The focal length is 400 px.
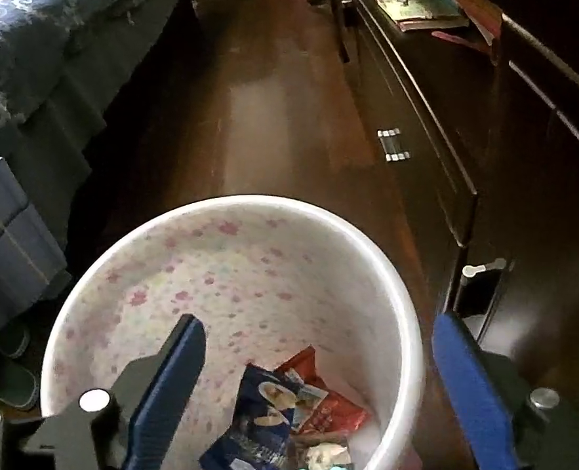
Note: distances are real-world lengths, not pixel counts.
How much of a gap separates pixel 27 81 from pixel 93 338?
0.604 m

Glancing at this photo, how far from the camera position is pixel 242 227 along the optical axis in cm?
27.8

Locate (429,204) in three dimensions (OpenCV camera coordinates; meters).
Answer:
(0.174, -0.038, 0.480)

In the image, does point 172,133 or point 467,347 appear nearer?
point 467,347

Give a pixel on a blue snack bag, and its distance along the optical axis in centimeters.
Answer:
(248, 448), 33.2 centimeters

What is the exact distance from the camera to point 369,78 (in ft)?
2.475

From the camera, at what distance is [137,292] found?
282 millimetres

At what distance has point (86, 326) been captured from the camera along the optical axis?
24.4 cm

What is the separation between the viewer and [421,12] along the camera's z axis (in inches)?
22.37

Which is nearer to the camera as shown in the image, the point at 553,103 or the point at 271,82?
the point at 553,103

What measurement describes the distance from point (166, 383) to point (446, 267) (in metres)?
0.405

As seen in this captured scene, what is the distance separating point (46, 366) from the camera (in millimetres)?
205

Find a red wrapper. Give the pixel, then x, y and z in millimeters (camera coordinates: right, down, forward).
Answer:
(327, 408), at (35, 174, 377)

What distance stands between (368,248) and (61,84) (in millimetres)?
818

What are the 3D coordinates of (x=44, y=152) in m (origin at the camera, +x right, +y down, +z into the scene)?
(-0.488, -0.154, 0.678)

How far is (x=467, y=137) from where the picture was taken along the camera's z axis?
36.4 centimetres

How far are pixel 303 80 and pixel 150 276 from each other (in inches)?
43.05

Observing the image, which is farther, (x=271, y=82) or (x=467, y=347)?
(x=271, y=82)

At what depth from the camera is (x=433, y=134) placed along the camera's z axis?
39.7 cm
